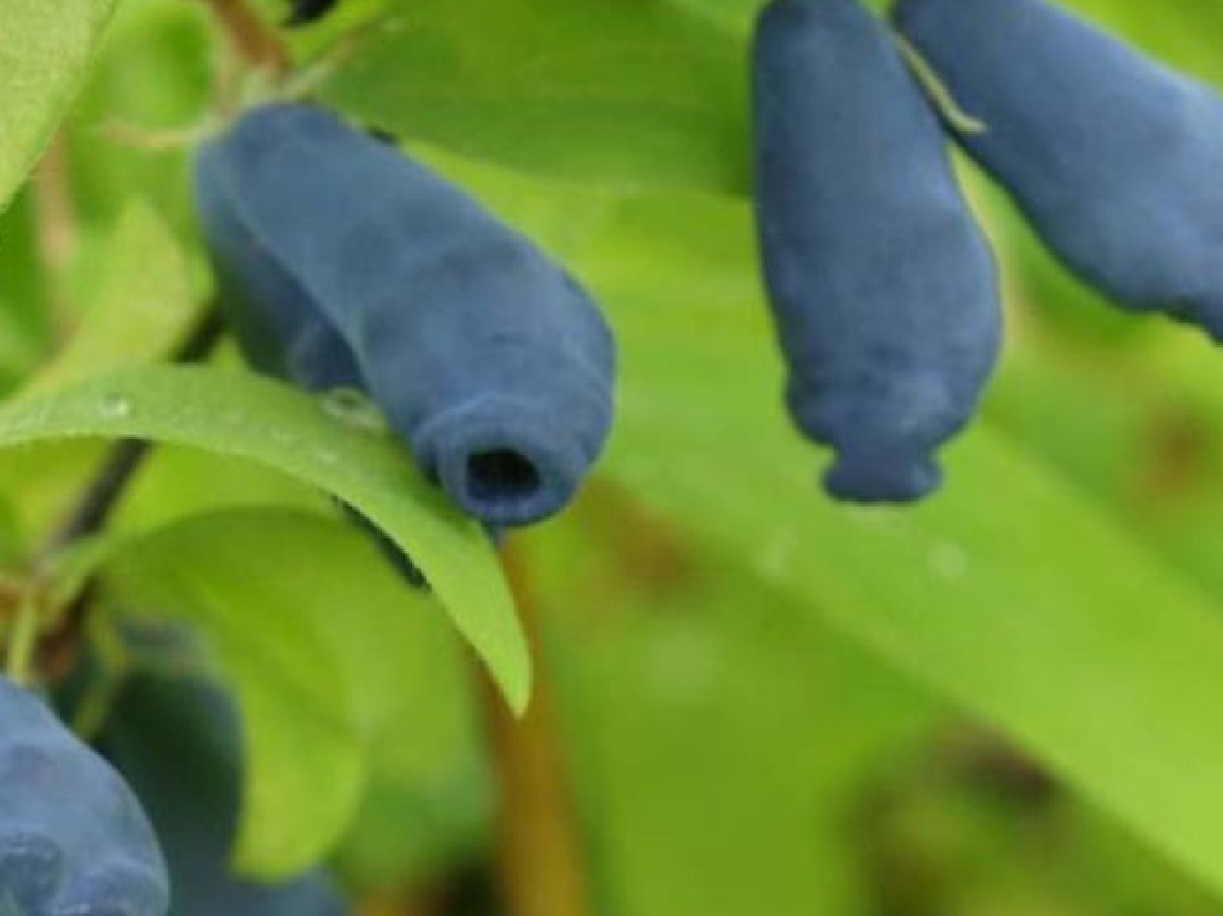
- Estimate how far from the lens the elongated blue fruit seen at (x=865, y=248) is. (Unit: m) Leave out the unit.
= 0.213
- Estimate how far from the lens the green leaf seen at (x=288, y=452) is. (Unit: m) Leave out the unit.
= 0.203
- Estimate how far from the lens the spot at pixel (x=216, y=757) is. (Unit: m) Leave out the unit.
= 0.241
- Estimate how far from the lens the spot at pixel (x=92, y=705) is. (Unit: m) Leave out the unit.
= 0.235
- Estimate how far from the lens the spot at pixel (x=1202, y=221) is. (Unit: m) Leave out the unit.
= 0.217
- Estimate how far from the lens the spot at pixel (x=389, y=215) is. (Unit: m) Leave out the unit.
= 0.210
